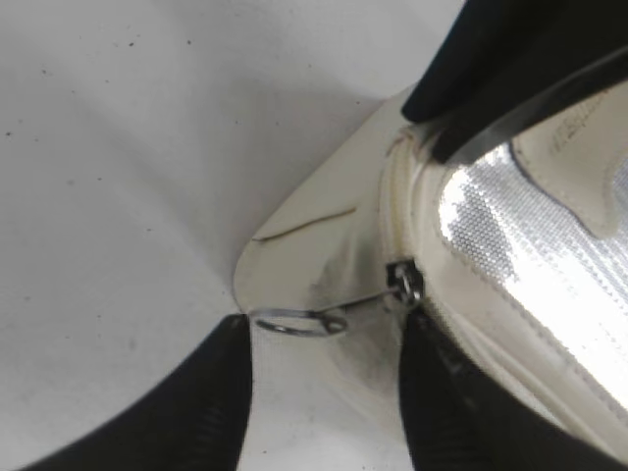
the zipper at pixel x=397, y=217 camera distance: 11.9 cm
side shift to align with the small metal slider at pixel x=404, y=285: 1.9 cm to the right
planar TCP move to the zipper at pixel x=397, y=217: 1.8 cm to the right, 3.4 cm up
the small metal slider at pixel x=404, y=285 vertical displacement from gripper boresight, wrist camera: 2.0 cm up
